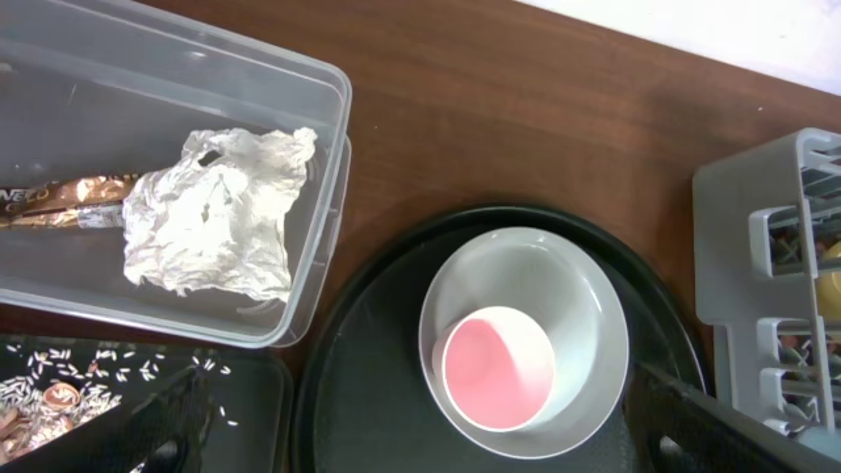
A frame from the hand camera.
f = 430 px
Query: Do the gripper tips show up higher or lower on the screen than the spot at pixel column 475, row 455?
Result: The gripper tips are higher in the image.
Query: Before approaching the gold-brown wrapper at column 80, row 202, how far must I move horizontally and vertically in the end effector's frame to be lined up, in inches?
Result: The gripper should go 9.4in to the left and 1.4in down.
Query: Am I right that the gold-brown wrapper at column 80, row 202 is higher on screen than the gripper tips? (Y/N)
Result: Y.
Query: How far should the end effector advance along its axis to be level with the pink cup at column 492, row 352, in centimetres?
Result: 18.9cm from the fingertips.
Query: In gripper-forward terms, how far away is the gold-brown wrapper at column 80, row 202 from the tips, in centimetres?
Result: Close to 20.5cm.
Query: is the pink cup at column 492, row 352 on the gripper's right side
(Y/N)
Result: Y
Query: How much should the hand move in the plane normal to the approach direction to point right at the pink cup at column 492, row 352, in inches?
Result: To center the pink cup at column 492, row 352 on the tool axis, the gripper moves 2.2in to the right and 6.1in down.
